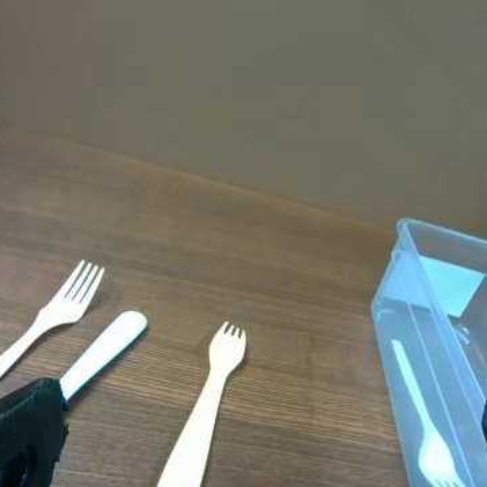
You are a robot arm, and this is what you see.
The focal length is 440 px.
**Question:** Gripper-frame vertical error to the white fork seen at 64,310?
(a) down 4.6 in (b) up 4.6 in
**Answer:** a

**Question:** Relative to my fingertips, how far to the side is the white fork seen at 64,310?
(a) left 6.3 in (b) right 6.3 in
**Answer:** a

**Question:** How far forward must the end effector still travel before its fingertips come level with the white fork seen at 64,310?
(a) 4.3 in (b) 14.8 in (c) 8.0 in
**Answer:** c

